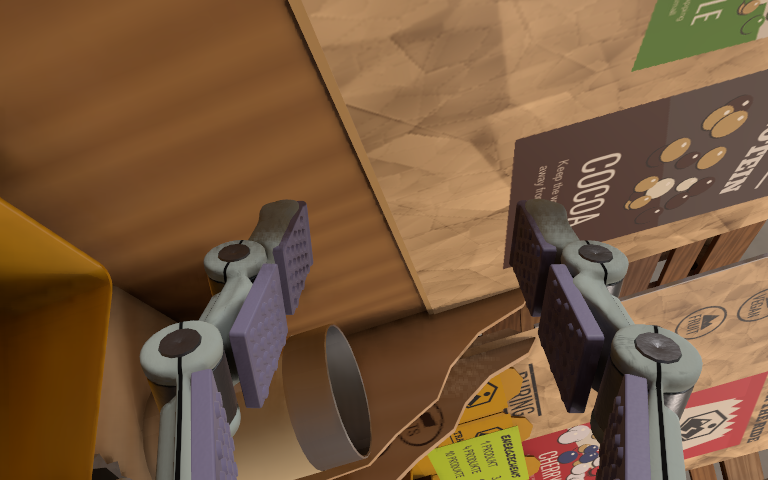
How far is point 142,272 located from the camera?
0.339 meters

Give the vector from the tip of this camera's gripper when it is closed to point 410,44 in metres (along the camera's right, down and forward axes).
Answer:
(0.005, -0.096, 0.090)

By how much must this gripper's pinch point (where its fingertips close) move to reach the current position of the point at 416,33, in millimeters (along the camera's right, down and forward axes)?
(7, -100, 85)

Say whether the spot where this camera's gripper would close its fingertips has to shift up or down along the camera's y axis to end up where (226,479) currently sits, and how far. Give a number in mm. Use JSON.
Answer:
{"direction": "down", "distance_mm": 32}

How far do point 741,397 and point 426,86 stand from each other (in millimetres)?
786

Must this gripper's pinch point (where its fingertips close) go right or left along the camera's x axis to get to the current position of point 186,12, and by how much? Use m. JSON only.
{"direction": "left", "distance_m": 0.088}

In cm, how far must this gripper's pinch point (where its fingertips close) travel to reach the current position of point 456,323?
35.6

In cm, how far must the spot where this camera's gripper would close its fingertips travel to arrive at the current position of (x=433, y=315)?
36.1

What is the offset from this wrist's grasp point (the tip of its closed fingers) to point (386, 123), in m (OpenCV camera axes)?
(-0.006, -0.068, 0.127)

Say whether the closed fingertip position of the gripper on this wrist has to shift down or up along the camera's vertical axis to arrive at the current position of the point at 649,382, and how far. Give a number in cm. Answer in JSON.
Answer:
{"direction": "down", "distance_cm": 1.9}

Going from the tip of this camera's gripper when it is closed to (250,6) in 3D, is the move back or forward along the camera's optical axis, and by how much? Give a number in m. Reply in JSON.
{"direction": "forward", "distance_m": 0.065}

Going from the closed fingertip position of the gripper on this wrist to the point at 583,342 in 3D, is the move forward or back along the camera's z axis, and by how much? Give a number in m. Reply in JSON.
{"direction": "back", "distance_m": 0.043}

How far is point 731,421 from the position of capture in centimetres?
79.8

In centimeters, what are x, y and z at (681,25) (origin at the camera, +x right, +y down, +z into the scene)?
(15.4, -11.1, 25.6)

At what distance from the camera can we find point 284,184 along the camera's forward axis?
0.978ft

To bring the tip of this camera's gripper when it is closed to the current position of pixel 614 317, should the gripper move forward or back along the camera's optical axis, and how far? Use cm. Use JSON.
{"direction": "back", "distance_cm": 3.9}

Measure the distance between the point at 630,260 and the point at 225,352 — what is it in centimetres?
47.4

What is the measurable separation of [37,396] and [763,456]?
452.0 centimetres

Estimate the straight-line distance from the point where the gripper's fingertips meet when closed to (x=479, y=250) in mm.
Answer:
275

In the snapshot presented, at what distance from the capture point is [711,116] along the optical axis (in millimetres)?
326
